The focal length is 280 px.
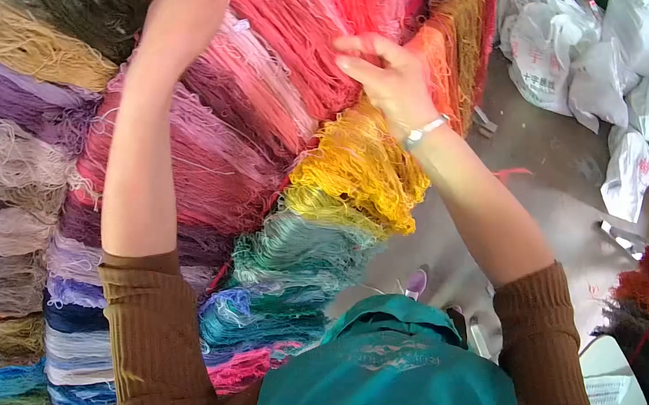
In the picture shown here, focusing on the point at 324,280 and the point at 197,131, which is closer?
the point at 197,131

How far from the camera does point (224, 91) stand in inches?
12.17

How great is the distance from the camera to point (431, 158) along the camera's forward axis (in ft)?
0.844

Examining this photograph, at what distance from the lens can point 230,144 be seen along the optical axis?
1.257 ft

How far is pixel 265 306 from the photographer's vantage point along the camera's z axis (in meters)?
0.508

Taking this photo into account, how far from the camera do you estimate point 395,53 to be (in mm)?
250

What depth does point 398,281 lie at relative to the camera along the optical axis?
1297 millimetres

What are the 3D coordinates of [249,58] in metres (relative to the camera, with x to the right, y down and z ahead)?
(-0.092, -0.173, 0.296)

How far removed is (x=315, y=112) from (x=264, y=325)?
439 millimetres

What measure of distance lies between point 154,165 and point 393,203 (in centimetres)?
46.7

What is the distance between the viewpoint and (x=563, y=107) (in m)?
0.959

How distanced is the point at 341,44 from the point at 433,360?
0.345m

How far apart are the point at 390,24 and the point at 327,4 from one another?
20.2 cm

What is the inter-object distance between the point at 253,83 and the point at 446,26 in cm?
36.7

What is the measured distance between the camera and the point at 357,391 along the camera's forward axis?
0.195 meters

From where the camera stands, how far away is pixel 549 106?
1.020 metres

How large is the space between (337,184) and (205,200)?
0.662ft

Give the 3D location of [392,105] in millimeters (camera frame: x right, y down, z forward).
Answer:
(65, -94, 253)

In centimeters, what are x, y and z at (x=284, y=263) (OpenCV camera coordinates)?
(-6.9, 10.4, 46.3)
